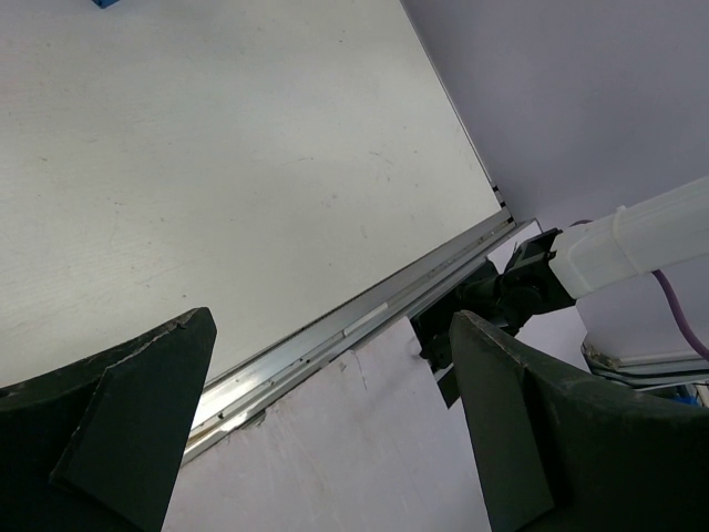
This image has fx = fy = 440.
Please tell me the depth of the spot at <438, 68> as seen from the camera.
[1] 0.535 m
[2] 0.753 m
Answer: 2
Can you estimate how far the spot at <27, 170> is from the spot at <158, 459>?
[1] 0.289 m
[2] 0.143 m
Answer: 1
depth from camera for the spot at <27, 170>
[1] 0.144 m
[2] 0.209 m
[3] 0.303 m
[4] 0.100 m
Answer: 3
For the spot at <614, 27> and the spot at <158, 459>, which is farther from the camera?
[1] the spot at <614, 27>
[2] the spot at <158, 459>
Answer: 1
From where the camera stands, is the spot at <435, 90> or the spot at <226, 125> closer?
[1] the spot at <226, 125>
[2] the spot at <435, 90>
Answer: 1
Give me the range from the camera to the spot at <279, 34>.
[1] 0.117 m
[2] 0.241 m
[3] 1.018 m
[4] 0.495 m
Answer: 4
